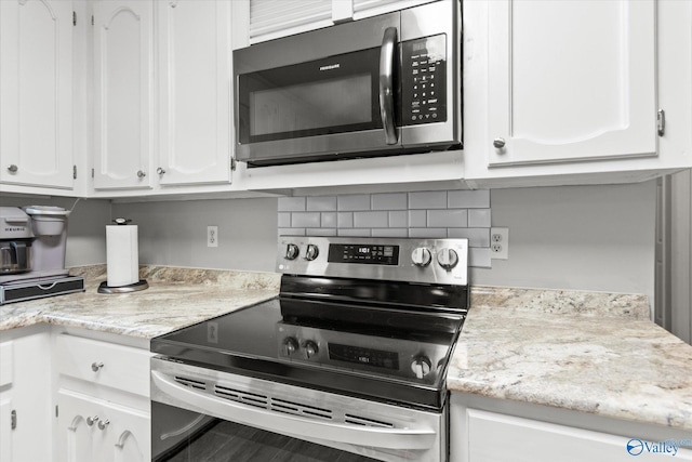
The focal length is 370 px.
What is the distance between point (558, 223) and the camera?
131 centimetres

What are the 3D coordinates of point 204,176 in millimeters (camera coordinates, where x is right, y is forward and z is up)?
(-559, 1485, 214)

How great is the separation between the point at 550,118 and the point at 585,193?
1.35 ft

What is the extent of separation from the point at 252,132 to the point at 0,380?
1.13 meters

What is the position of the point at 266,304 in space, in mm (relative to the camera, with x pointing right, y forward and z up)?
(-319, 1504, -295)

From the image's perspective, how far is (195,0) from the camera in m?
1.49

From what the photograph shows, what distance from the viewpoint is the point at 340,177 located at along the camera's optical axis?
1260 mm

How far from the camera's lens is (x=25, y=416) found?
1.25 meters

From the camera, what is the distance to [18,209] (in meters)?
1.56

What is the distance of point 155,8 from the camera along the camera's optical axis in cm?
159

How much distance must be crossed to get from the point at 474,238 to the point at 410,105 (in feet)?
1.90

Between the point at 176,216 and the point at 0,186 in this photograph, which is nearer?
the point at 0,186

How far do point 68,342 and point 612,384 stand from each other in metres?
1.54

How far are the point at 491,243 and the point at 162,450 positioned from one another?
1.26m

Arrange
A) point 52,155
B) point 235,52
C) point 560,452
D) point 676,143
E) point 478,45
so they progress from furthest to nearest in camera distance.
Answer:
point 52,155
point 235,52
point 478,45
point 676,143
point 560,452

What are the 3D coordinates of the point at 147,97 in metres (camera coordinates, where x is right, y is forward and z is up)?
(-0.85, 1.60, 0.57)

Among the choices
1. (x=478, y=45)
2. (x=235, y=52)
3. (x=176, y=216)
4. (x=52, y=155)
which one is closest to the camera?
(x=478, y=45)

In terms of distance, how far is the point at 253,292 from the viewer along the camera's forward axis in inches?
68.1

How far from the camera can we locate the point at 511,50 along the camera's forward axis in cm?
105

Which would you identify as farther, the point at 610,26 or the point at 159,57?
the point at 159,57

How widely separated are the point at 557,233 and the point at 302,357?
98cm

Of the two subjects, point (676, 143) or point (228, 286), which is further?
point (228, 286)

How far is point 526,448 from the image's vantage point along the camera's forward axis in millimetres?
739
